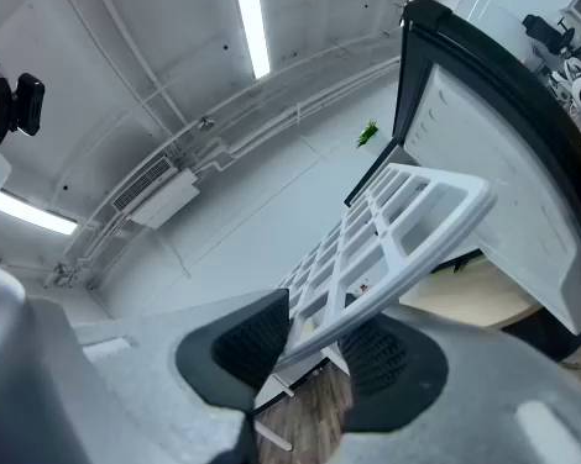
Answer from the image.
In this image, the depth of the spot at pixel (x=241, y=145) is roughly 91 in.
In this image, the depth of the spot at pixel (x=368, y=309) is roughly 3 in.
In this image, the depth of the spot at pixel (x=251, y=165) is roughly 113 in.
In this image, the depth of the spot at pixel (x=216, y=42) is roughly 62 in.
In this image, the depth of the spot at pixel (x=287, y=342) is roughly 4 in.
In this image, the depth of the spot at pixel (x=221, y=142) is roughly 90 in.
